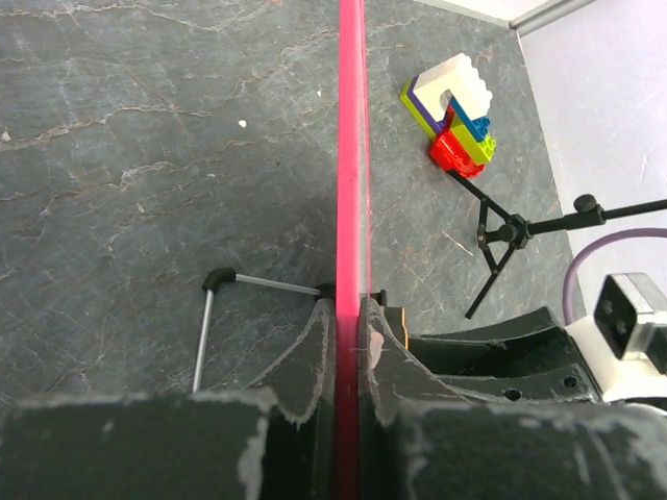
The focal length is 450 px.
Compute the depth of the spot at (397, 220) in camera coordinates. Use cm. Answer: 48 cm
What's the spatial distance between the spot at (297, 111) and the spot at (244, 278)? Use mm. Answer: 161 mm
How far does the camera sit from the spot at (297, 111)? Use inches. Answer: 16 in
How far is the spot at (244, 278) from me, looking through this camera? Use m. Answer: 0.34 m
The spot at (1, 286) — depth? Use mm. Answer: 246 mm
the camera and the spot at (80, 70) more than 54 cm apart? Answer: no
